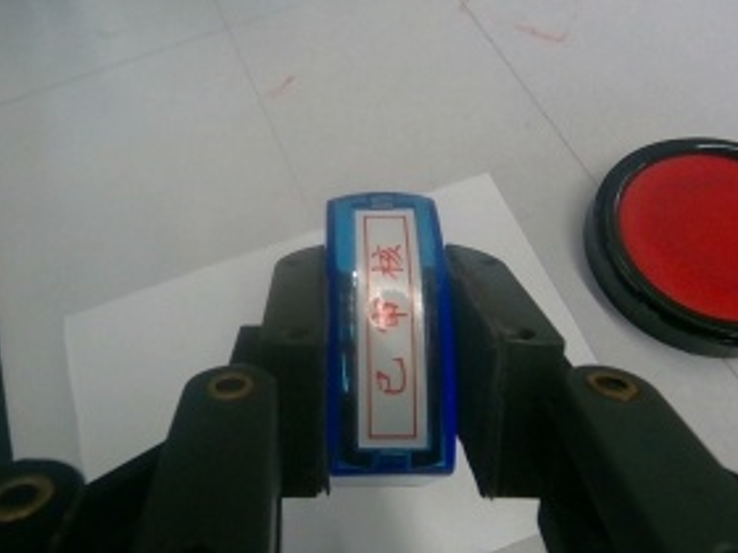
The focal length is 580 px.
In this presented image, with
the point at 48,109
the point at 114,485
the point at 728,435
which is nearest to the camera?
the point at 114,485

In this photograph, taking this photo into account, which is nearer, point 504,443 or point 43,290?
point 504,443

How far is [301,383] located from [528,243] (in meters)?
0.128

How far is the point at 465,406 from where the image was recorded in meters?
0.086

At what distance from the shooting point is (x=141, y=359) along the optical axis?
6.76 inches

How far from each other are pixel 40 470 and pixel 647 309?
0.155m

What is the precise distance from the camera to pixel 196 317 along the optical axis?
17.7 cm

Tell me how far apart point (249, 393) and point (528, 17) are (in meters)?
0.212

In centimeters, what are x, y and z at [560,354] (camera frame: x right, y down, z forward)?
(2.4, 1.0, 7.5)

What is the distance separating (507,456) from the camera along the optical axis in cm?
7.8

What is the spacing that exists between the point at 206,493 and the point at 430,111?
179mm

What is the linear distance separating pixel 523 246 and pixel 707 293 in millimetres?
52

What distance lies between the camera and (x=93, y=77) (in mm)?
219

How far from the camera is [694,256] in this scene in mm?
170

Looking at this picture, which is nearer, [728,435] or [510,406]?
[510,406]

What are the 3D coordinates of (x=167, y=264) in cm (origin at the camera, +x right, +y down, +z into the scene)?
(-6.7, -0.4, 18.5)

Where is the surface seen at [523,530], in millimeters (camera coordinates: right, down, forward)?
(39, 65, 151)

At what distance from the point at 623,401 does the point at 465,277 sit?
0.030 m

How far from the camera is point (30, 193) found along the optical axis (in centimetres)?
19.8

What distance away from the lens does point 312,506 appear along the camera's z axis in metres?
0.154

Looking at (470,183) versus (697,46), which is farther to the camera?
(697,46)

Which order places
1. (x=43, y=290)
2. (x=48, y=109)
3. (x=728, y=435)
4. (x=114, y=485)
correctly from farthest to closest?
(x=48, y=109), (x=43, y=290), (x=728, y=435), (x=114, y=485)

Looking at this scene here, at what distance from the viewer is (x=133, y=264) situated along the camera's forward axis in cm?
18.5
